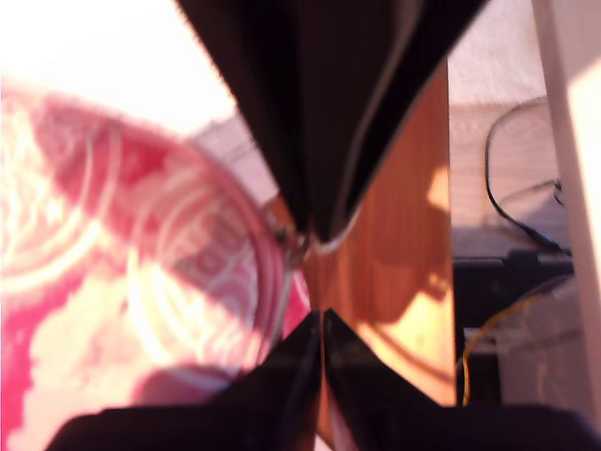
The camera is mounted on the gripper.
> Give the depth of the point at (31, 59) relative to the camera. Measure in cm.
25.1 cm
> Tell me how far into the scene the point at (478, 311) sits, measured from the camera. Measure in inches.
32.3 in
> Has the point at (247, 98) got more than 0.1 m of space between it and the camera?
Nope
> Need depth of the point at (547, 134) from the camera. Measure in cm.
100.3 cm
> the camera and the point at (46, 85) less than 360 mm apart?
Yep
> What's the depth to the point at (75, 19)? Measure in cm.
25.6 cm
